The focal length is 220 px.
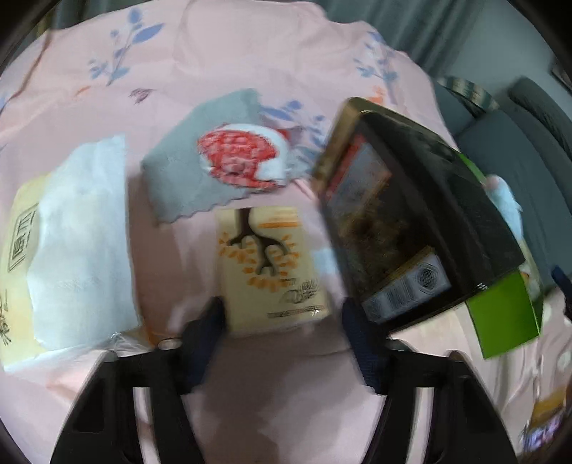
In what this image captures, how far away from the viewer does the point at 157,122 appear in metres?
0.194

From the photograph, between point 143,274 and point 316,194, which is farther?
point 316,194

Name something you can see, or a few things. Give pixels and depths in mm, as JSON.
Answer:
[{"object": "cream tissue pack", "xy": [272, 264], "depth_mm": 114}, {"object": "grey cloth", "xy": [178, 168], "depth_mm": 153}]

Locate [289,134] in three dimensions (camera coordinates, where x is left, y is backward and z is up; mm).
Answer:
(-4, -239, 113)

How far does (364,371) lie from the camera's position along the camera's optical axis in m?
0.075

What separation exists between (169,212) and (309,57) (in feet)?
1.483

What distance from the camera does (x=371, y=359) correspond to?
72mm

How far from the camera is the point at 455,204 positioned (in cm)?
7.4

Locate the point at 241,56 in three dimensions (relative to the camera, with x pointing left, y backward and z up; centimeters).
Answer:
(8.5, -32.5, 34.7)

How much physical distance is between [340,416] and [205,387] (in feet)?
0.253

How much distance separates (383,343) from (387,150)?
0.092 m

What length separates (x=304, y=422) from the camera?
8.5 centimetres

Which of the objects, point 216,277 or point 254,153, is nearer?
point 216,277

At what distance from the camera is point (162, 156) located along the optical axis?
0.152m

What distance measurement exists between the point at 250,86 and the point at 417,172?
343mm

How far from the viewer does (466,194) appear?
0.086 m

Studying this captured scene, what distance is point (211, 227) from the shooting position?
0.143 meters

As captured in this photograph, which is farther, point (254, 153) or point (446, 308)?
point (254, 153)
